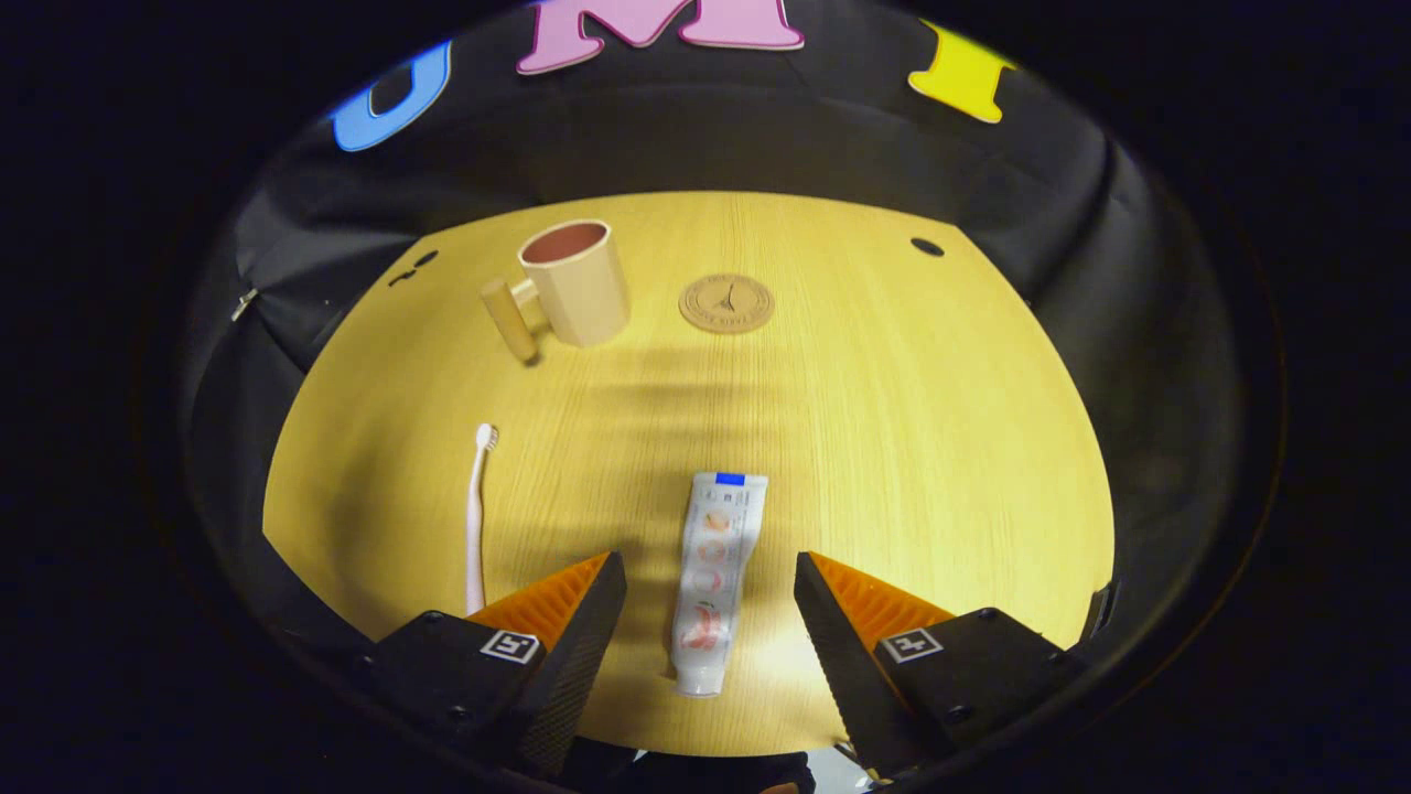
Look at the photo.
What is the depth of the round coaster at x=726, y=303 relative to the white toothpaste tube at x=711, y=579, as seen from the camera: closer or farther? farther
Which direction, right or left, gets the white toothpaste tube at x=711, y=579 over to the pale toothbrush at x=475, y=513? left
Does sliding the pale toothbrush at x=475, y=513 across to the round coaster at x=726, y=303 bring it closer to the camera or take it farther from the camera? farther
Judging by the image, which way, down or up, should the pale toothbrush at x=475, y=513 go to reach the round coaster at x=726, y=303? up
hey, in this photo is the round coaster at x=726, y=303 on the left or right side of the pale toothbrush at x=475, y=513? right
